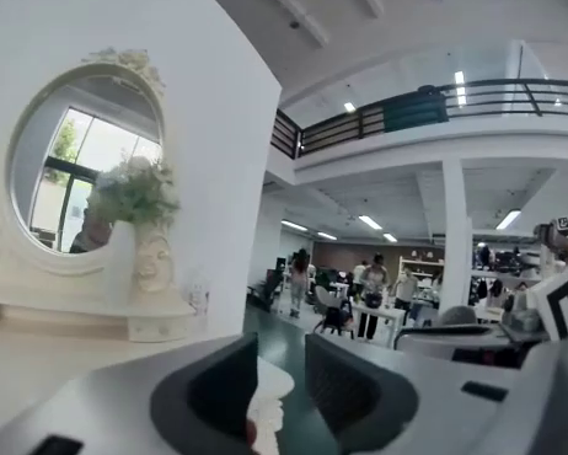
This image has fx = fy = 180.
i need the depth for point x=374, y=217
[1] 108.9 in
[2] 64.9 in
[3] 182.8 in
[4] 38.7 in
[3]
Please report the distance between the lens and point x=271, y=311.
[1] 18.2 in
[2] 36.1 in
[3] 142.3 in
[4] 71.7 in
[3]
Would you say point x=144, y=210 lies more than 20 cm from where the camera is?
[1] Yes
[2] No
[1]
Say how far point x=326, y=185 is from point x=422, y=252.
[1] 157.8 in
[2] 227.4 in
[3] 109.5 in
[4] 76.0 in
[1]
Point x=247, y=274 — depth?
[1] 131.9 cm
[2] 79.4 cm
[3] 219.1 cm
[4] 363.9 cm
[2]
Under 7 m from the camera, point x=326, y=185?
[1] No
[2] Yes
[2]
